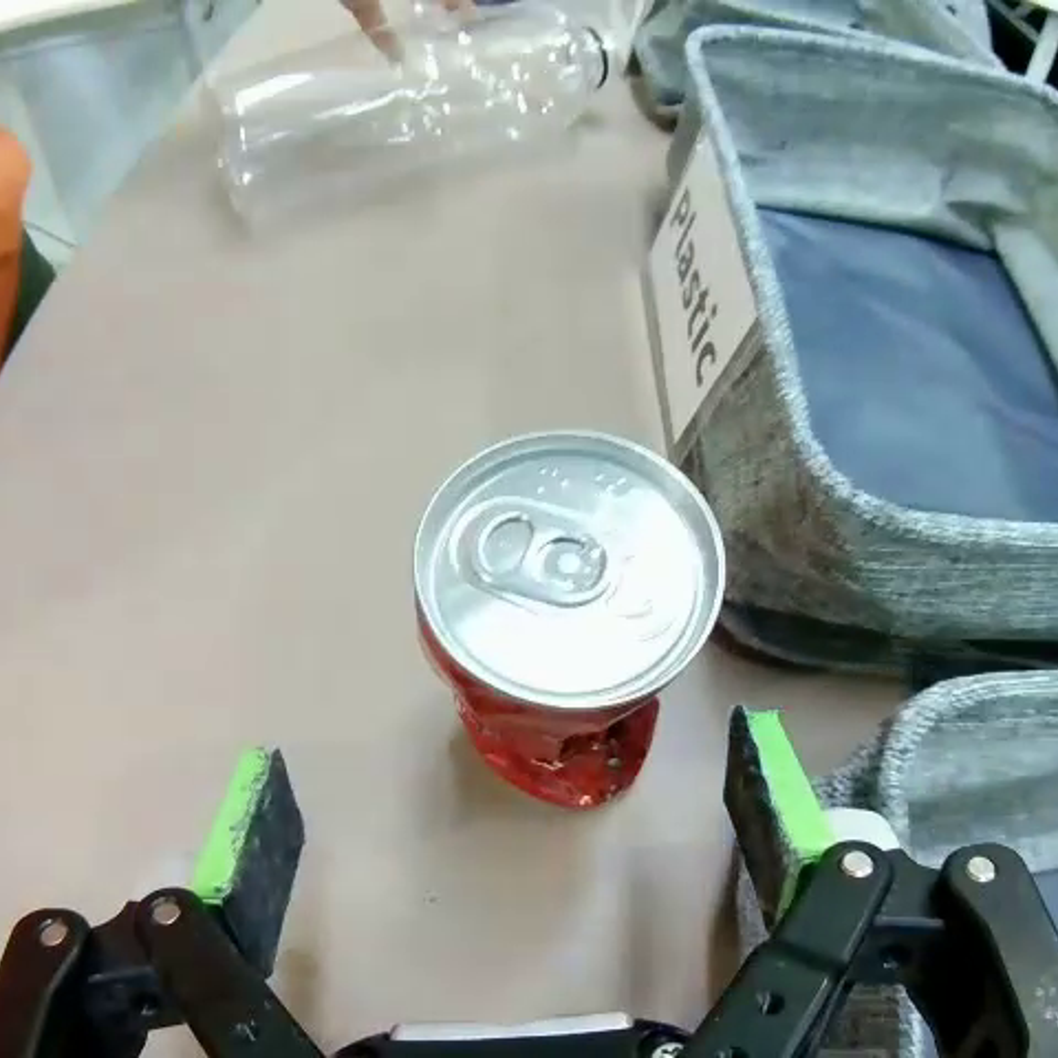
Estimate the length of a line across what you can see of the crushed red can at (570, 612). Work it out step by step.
Physical size ≈ 4.9 cm
Edges: (416, 534), (681, 669)
Size in pixels = √((681 − 416)² + (669 − 534)²) = 297 px
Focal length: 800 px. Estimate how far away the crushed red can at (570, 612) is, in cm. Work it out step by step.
Depth = focal length × physical size / size in pixels = 800 × 4.9 / 297 = 13.2 cm
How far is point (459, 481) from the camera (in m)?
0.140
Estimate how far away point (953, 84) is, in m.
0.312
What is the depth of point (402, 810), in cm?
22.7
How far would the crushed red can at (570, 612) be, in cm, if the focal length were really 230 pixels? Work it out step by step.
Depth = focal length × physical size / size in pixels = 230 × 4.9 / 297 = 3.8 cm
